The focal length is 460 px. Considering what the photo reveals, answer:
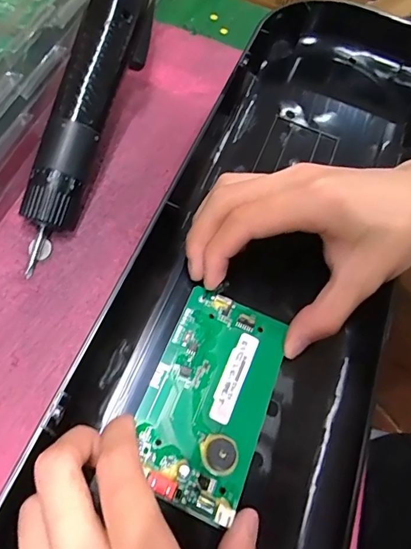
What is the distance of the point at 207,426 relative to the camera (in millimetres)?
239

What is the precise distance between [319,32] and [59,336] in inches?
13.10

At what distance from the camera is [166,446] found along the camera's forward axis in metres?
0.232

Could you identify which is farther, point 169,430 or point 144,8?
point 144,8

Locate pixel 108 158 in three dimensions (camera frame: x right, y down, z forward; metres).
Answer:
(-0.068, -0.081, 0.311)

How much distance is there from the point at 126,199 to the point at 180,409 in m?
0.137

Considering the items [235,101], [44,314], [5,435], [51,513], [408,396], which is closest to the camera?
[51,513]

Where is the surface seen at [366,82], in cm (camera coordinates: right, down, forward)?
(13.3, -16.0, 38.2)

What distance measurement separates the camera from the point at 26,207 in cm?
26.1

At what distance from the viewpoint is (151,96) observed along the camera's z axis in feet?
1.099

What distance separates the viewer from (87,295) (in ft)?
0.875

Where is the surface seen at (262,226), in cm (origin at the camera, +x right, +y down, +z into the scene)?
(2.9, -2.6, 24.2)

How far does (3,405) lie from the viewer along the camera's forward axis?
0.235 meters

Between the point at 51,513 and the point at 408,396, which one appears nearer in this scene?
the point at 51,513

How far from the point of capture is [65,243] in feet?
0.920

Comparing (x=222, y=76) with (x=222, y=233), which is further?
(x=222, y=76)

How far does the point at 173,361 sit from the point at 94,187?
0.128 metres

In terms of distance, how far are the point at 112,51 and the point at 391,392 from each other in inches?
27.84

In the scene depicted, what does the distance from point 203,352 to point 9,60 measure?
0.193 meters

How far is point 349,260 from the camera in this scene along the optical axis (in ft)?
0.824

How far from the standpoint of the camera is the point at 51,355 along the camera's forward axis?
24.9cm

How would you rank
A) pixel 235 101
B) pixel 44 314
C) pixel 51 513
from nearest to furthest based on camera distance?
pixel 51 513 → pixel 44 314 → pixel 235 101

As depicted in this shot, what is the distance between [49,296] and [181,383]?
0.298 feet
